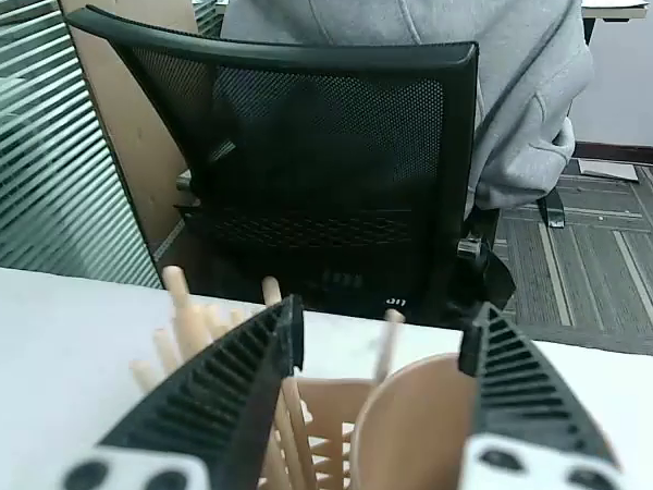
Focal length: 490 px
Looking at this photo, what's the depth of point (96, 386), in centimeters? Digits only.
38.2

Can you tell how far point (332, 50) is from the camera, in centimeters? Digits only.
47.3

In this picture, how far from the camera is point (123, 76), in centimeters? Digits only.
100.5

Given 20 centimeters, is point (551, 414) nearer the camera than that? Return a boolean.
True

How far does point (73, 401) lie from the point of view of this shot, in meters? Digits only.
0.372

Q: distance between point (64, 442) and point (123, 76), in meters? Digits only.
0.846

